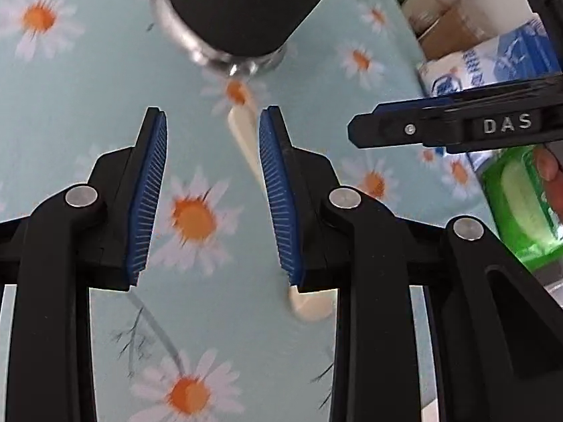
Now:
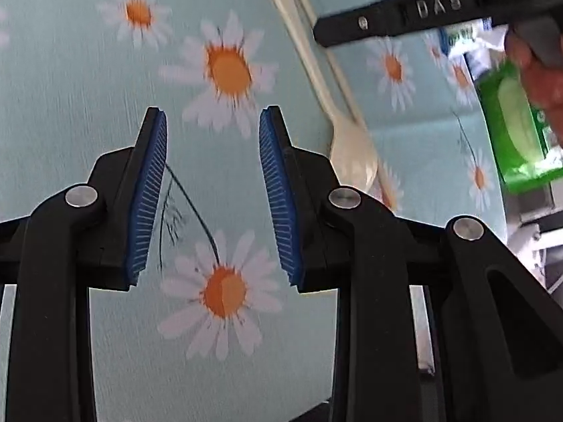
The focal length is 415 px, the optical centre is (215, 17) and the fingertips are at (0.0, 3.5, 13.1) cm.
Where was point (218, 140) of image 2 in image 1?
[182, 279]
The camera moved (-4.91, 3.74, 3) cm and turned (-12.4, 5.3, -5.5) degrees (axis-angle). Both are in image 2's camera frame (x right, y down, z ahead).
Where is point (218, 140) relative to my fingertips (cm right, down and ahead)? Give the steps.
In image 1: (182, 279)
Lens distortion: too large to triangulate
Depth by eye ~ 18.3 cm
Right of the camera ~ 0.1 cm
Down from the camera ~ 5.6 cm
From the fingertips = (right, down, depth) - fingertips = (0.1, 5.6, 18.3) - (0.0, 3.5, 13.1) = (0.1, 2.1, 5.2) cm
Would the fingertips close on that exact spot? no
